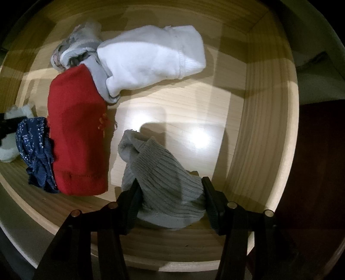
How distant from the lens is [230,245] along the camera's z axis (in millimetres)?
46

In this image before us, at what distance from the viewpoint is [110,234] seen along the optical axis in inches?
2.12

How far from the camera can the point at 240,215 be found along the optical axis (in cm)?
6.5

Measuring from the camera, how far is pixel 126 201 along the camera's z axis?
0.081 metres
